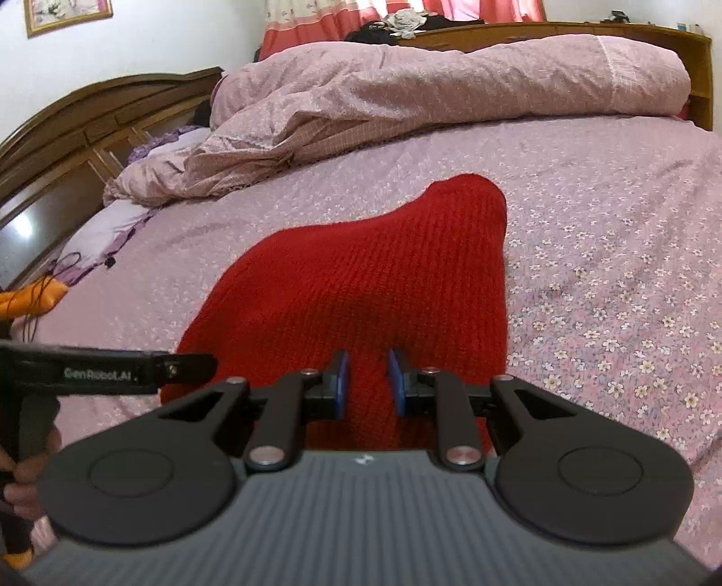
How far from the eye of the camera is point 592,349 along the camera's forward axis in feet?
0.61

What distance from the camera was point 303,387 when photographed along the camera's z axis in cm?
9.1

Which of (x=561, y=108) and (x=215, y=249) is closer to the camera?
(x=215, y=249)

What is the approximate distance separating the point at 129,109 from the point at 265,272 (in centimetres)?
173.5

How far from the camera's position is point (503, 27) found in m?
1.64

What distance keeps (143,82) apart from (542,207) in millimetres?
1940

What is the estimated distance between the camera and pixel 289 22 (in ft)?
6.74

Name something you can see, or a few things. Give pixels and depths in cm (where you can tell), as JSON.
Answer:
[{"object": "pink flower-print bedsheet", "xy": [608, 280], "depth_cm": 22.1}, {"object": "plain red knitted sweater", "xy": [361, 280]}]

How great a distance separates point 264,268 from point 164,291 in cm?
31.0

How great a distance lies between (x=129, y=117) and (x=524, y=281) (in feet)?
6.00

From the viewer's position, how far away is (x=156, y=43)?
4.325ft

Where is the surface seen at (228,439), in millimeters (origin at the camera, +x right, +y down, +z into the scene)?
(-32, 37, 68)

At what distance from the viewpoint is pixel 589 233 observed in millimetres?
271

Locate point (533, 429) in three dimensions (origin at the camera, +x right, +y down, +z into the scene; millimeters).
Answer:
(36, 32, 60)

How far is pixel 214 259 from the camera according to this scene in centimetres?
45.9

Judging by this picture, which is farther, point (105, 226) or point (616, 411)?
point (105, 226)

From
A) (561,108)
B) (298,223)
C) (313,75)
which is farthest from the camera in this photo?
(313,75)

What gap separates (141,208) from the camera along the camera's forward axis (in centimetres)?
90.9
